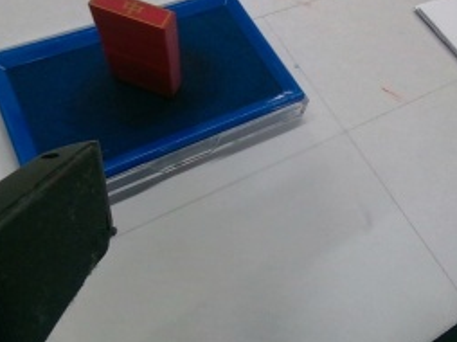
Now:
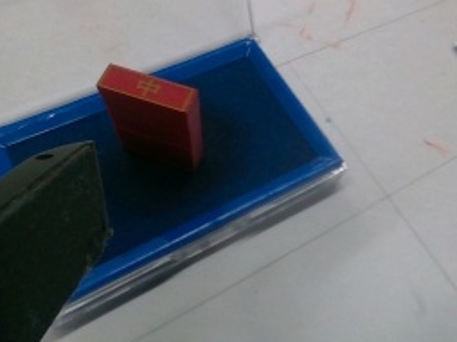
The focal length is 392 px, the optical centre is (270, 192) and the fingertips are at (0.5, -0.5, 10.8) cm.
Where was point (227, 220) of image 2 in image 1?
[199, 138]
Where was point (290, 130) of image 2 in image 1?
[260, 68]
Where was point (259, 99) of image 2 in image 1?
[234, 41]
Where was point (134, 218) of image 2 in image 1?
[117, 131]
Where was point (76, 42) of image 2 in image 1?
out of view
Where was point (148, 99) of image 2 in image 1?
[132, 16]
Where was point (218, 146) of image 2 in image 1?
[195, 78]
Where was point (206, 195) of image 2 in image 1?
[181, 117]
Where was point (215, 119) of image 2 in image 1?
[193, 56]
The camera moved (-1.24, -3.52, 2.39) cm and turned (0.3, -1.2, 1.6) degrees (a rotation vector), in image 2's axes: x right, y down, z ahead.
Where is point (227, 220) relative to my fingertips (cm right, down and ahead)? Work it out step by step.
In image 1: (199, 138)
Lens distortion: small
Without the rotation = (199, 138) rotated by (-0.3, 1.2, -1.6) degrees = (206, 142)
Parallax in y = 142 − 220 = -78 px
Pixels from centre = 142 − 192 = -50 px
Depth = (focal length × move down − pixels from centre × move ahead) ÷ parallax = (392 × (-3.52) − (-50) × 2.39) ÷ (-78) = (-1379.84 − (-119.5)) ÷ (-78) = -1260.34 ÷ (-78) = 16.2 cm
Right of the camera = (x − centre x) × depth ÷ focal length = (227 − 270) × 16.2 ÷ 392 = -1.8 cm
Down from the camera = (y − centre y) × depth ÷ focal length = (220 − 192) × 16.2 ÷ 392 = 1.2 cm
From the fingertips = (right, down, depth) − fingertips = (-1.8, 1.2, 16.2) − (0.5, -0.5, 10.8) = (-2.3, 1.7, 5.4) cm
If I closed now, would that point be between the fingertips? no
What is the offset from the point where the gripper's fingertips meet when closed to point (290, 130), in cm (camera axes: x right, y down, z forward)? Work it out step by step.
In image 1: (260, 68)
Lens distortion: small
Without the rotation = (260, 68) rotated by (-0.3, 1.2, -1.6) degrees = (265, 71)
Parallax in y = 71 − 130 = -59 px
Pixels from centre = 71 − 192 = -121 px
Depth = (focal length × move down − pixels from centre × move ahead) ÷ parallax = (392 × (-3.52) − (-121) × 2.39) ÷ (-59) = (-1379.84 − (-289.19)) ÷ (-59) = -1090.65 ÷ (-59) = 18.5 cm
Right of the camera = (x − centre x) × depth ÷ focal length = (290 − 270) × 18.5 ÷ 392 = 0.9 cm
Down from the camera = (y − centre y) × depth ÷ focal length = (130 − 192) × 18.5 ÷ 392 = -2.9 cm
From the fingertips = (right, down, depth) − fingertips = (0.9, -2.9, 18.5) − (0.5, -0.5, 10.8) = (0.4, -2.4, 7.7) cm
If I closed now, would that point be between the fingertips? no
